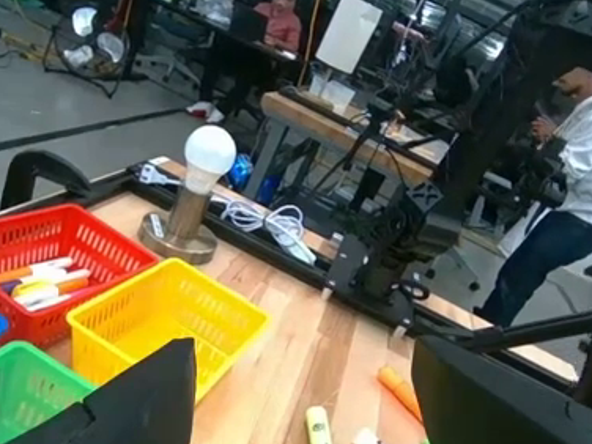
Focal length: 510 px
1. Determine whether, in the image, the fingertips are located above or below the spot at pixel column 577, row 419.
Above.
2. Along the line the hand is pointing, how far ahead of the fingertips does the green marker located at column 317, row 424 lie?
0.266 meters.
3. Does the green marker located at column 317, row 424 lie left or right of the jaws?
Right.
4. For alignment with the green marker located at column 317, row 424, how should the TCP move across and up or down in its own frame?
0.035 meters right, 0.212 meters down.
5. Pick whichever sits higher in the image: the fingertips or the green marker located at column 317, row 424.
The fingertips.
